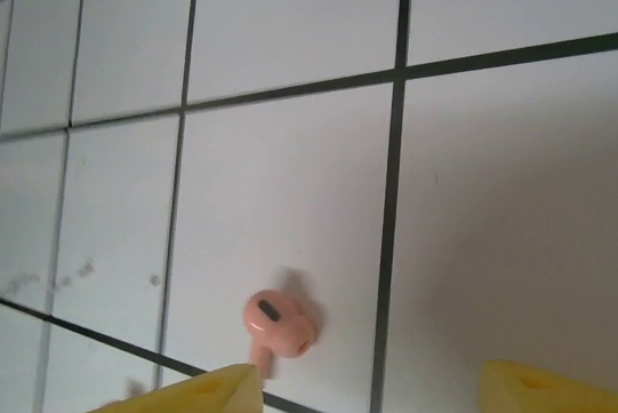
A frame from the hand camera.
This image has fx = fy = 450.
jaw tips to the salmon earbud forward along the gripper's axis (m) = 0.04
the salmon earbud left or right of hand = left
